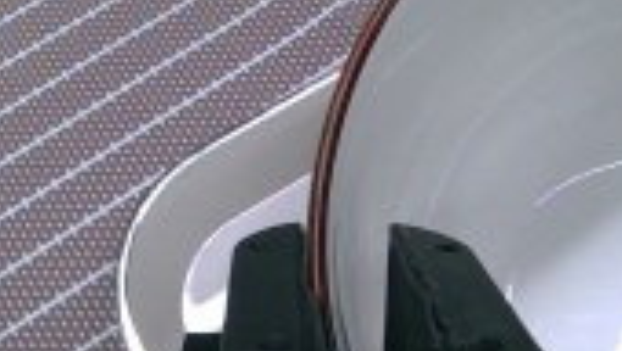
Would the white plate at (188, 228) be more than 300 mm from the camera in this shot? nope
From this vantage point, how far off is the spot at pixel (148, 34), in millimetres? about 197 mm
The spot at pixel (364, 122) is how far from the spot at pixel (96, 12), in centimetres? about 12.4 cm
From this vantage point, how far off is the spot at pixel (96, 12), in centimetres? about 20.2 cm
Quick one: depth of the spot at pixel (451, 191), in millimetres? about 123 mm
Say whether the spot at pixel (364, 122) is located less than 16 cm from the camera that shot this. yep
